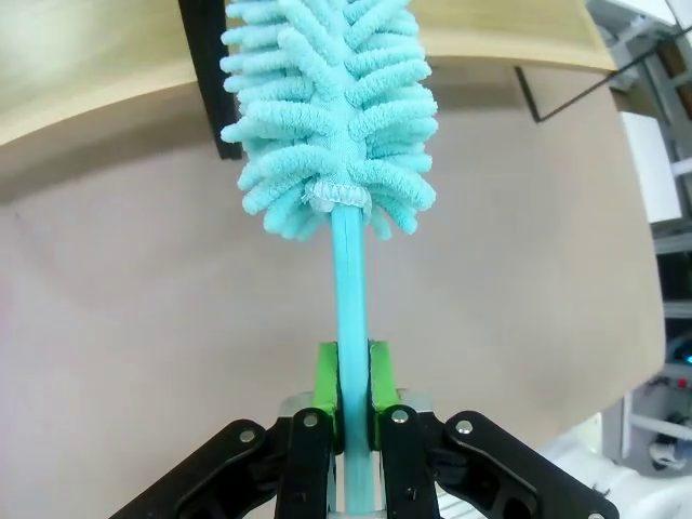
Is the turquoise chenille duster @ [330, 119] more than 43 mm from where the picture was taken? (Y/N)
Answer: Y
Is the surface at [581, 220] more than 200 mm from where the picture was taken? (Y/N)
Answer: Y
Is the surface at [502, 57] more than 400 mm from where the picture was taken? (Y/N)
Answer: N
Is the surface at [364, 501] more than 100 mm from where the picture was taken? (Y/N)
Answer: Y
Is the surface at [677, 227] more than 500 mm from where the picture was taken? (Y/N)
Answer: Y
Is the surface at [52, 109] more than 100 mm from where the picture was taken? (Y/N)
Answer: Y
